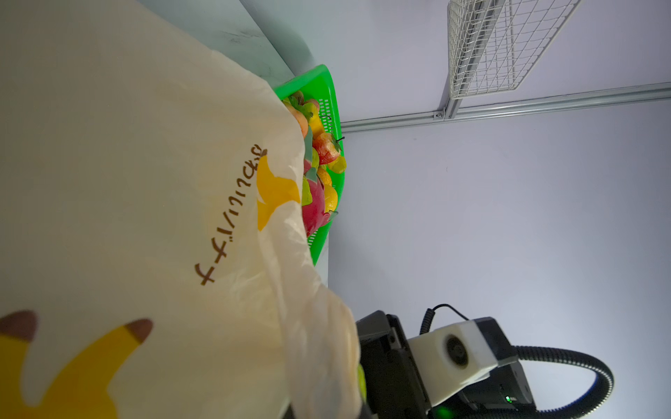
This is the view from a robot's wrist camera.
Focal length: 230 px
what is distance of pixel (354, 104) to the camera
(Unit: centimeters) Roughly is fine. 74 centimeters
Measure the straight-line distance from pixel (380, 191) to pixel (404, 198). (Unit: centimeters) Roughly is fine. 9 centimeters
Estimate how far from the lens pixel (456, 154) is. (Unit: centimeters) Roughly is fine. 76 centimeters
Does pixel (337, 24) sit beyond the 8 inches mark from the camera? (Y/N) Y
